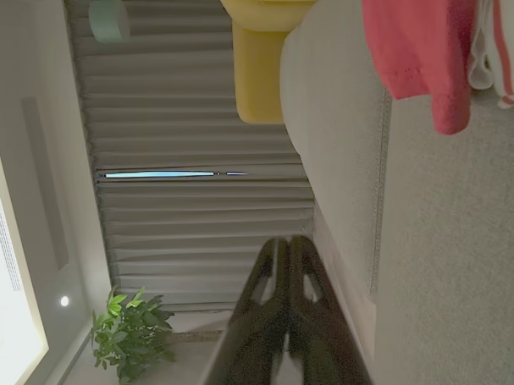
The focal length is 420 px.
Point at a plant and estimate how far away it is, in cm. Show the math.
Position in the image: (131, 329)
Endpoints: (96, 364), (164, 310)
Span in pixels = sqrt((164 - 96)**2 + (364 - 310)**2) = 87 px
True span ~ 70.8 cm
Depth = focal length * true span / span in pixels = 420 * 70.8 / 87 = 341.8 cm
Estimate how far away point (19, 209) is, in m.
3.12
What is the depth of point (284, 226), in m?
3.98
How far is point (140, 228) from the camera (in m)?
3.98
